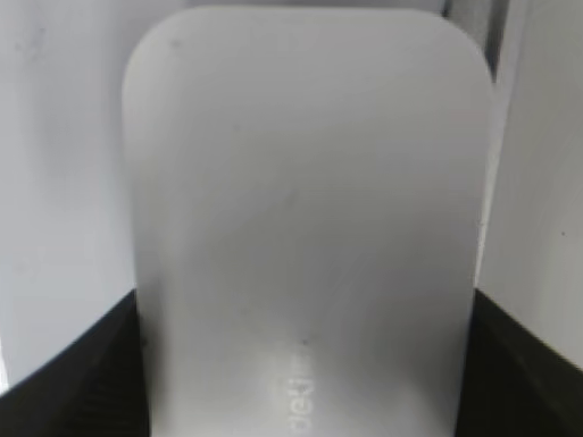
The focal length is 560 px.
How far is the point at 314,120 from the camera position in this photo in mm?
88

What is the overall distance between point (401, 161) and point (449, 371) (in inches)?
1.68

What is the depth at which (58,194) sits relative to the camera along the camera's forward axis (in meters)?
0.161

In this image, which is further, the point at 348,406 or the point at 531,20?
the point at 531,20

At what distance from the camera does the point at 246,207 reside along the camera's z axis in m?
0.093

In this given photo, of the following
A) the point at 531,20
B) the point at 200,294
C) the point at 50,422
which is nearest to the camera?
the point at 50,422

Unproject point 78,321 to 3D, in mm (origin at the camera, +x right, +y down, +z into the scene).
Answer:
(-65, 32, 174)

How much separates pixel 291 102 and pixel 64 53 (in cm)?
8.7

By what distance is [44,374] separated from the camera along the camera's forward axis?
0.086 m

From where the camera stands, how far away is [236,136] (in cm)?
8.9

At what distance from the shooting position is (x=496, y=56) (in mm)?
142

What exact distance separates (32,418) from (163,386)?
0.033m

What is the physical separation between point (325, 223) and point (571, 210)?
10.1 cm

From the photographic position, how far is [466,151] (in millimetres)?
91

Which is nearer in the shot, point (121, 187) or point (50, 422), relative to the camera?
point (50, 422)

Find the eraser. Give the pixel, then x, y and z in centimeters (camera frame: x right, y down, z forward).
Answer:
(304,183), at (0.2, -0.6, 9.1)

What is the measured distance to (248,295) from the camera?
0.098 m

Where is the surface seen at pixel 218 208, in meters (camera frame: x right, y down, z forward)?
(-0.012, -0.002, 0.093)
